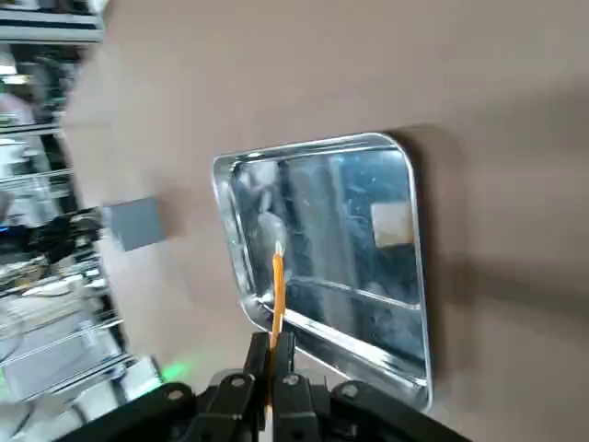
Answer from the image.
What is the depth of the small grey cube-like block at pixel (133,221) relative to the tray at pixel (336,198), as seen from the camera: closer or farther?
Answer: farther
Given that the small grey cube-like block at pixel (133,221) won't move, must the tray at pixel (336,198) go left or right to reach it?
Answer: left
Is the small grey cube-like block at pixel (133,221) under 0.2 metres wide? (Y/N)
Answer: Y
